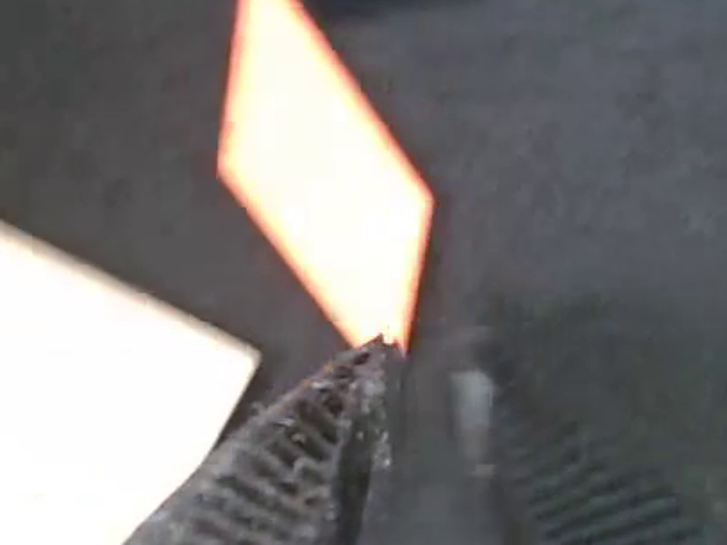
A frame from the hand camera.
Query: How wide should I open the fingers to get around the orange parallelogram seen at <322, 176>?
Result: The span of the orange parallelogram seen at <322, 176> from edge to edge is 3.0cm.
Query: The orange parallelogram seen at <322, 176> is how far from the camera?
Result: The z-distance from the camera to the orange parallelogram seen at <322, 176> is 14.9cm.
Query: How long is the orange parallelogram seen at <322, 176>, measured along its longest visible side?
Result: The overall length of the orange parallelogram seen at <322, 176> works out to 6.0cm.
